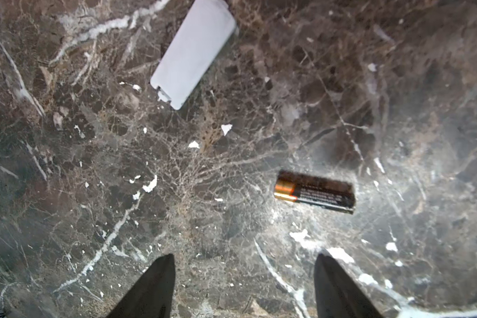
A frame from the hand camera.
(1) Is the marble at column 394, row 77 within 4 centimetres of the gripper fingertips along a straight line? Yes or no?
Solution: no
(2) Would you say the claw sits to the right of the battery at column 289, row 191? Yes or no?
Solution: no
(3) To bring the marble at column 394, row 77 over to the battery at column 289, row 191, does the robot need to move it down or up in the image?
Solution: down
